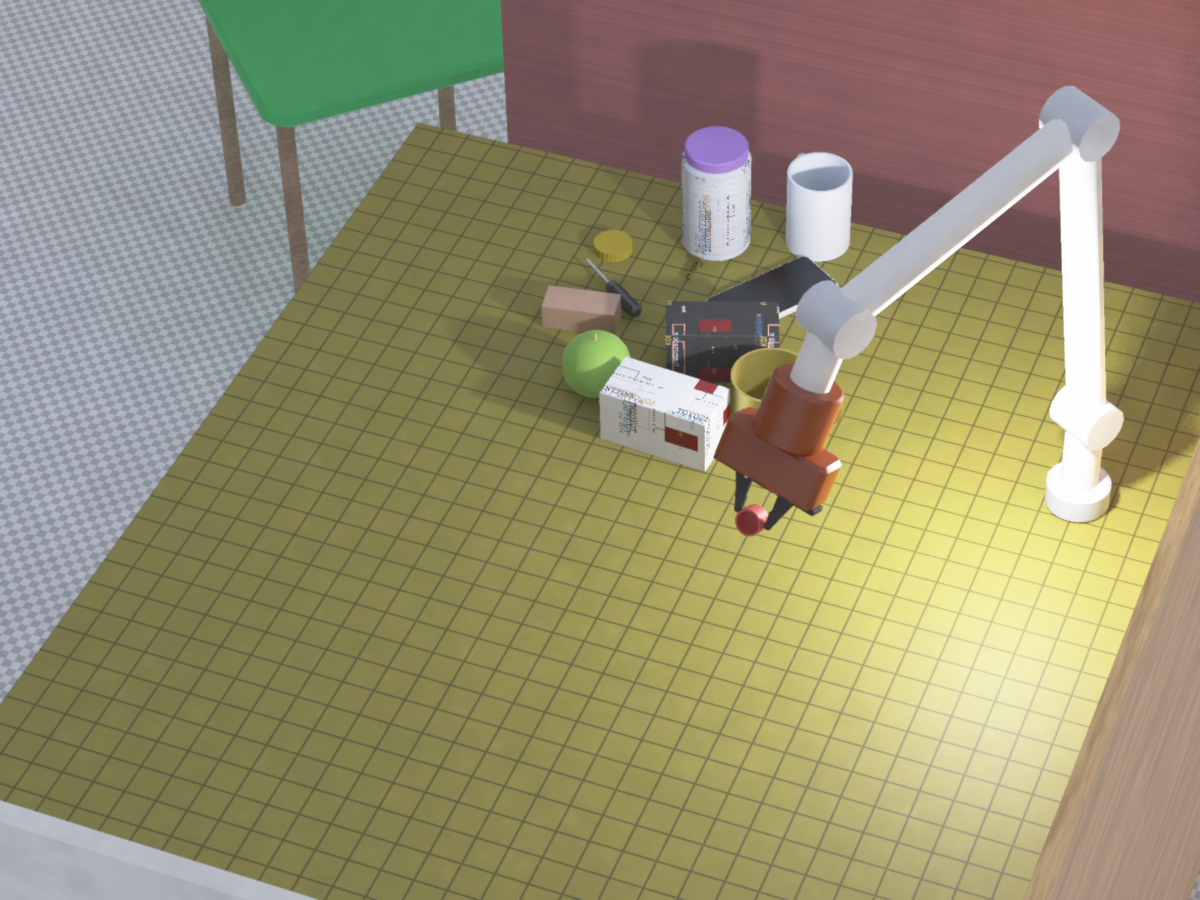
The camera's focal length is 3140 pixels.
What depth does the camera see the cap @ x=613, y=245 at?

3.7 m.

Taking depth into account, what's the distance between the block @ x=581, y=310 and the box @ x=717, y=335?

0.2 m.

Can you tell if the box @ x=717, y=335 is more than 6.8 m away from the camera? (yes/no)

No.

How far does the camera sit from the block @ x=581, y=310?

3.6 m.

